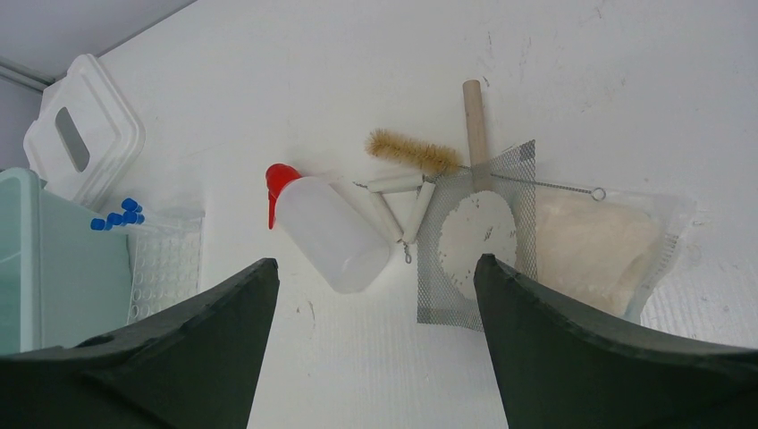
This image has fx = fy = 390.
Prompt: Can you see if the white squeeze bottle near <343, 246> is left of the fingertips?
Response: yes

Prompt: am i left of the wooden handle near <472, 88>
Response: yes

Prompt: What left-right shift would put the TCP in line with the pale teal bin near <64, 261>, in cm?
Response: 32.0 centimeters left

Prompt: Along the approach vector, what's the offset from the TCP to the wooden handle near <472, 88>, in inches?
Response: approx. 8.0 inches

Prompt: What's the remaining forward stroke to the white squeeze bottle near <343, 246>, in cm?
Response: approx. 10.0 centimeters

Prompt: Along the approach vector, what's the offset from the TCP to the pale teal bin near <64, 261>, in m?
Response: approx. 0.133 meters

